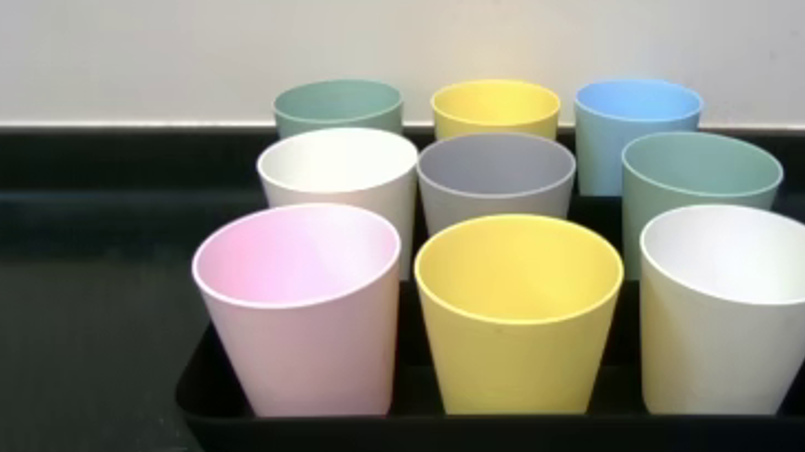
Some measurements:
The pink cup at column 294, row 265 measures 6.5 cm across.
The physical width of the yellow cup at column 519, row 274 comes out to 6.6 cm.
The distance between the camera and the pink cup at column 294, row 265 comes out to 29.1 cm.
